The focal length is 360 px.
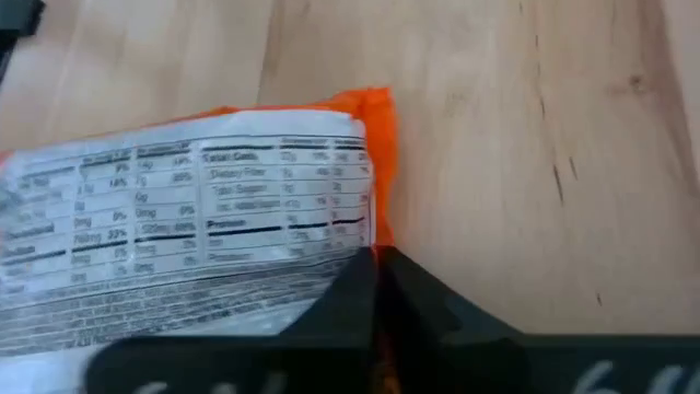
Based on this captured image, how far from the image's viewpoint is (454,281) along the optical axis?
0.327 feet

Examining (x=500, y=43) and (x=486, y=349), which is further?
(x=500, y=43)

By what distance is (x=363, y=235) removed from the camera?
0.11 metres

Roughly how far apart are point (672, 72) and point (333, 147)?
0.10 m

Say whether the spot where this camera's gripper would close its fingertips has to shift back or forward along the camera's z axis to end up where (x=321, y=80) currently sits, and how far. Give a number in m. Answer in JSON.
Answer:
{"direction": "forward", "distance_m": 0.022}

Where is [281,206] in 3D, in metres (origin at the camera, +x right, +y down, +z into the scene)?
(-0.020, 0.002, 0.109)

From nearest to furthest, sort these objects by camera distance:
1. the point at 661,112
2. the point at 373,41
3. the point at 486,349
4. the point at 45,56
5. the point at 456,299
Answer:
the point at 486,349, the point at 456,299, the point at 661,112, the point at 373,41, the point at 45,56

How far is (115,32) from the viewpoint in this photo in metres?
0.18

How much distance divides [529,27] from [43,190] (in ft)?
0.54

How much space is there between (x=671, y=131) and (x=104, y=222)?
0.17 m

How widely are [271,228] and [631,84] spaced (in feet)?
0.36

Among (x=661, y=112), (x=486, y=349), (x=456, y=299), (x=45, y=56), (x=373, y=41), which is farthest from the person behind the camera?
(x=45, y=56)

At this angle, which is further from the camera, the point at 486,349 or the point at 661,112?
the point at 661,112

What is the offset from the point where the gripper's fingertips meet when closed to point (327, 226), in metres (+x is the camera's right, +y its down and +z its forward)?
(-0.017, -0.011, 0.001)

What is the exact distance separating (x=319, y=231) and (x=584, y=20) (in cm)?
10.2

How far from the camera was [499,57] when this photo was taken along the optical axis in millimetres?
112

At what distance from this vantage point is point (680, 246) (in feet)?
0.28

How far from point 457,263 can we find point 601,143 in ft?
0.17

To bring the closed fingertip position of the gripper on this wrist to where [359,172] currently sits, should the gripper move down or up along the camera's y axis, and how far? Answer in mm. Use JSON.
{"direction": "up", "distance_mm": 27}

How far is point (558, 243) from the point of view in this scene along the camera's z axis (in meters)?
0.09

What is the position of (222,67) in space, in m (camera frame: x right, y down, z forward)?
(-0.053, -0.056, 0.150)

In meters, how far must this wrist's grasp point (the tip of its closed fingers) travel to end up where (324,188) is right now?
0.03

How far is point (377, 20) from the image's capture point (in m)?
0.13

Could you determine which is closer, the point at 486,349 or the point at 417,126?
the point at 486,349

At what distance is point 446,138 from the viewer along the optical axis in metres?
0.11

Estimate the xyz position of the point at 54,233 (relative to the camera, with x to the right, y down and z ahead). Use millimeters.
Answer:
(-94, 11, 112)

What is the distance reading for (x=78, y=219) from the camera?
0.11m
